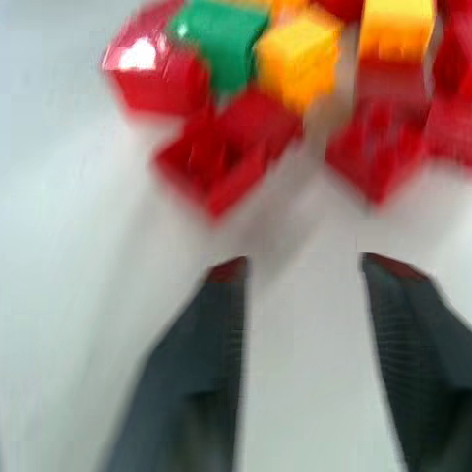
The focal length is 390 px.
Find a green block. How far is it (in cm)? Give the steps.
Location: (225, 29)
Opposite edges: (172, 37), (253, 52)
Size in pixels = sqrt((253 - 172)**2 + (52 - 37)**2) = 82 px
Actual size ~ 3.6 cm
Distance = focal length * actual size / size in pixels = 390 * 3.6 / 82 = 17.1 cm
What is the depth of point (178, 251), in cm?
15.3
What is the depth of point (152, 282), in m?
0.147
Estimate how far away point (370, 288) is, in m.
0.094
